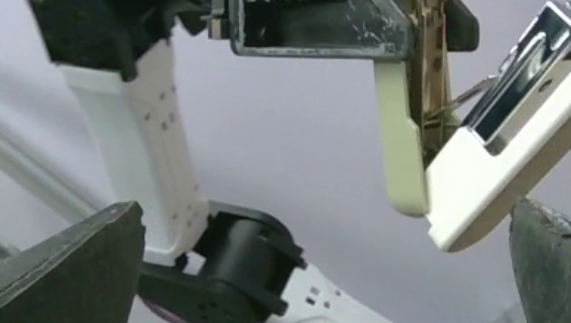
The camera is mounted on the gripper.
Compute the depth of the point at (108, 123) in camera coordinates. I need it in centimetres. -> 43.6
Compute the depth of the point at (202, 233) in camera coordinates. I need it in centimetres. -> 53.3
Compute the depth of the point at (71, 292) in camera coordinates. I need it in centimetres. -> 11.1
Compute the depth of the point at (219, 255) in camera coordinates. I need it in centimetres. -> 51.9
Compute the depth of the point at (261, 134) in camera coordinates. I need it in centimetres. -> 79.7
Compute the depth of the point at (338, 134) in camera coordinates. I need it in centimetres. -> 78.5
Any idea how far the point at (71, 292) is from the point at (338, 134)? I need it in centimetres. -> 68.3
